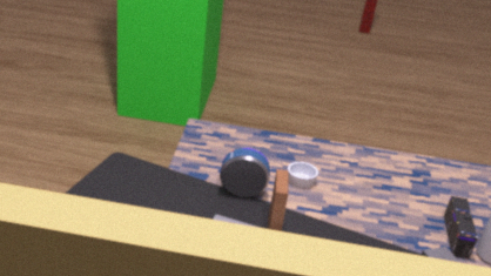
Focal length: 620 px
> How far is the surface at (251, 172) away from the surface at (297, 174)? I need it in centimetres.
14
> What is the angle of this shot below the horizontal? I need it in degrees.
30
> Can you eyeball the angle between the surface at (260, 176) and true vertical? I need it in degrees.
1
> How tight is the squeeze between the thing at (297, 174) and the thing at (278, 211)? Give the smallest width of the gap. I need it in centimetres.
11
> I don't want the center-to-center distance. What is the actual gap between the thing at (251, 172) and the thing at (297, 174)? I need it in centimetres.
5
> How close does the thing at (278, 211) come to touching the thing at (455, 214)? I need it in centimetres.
28
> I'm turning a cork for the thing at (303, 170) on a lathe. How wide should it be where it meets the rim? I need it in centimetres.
5
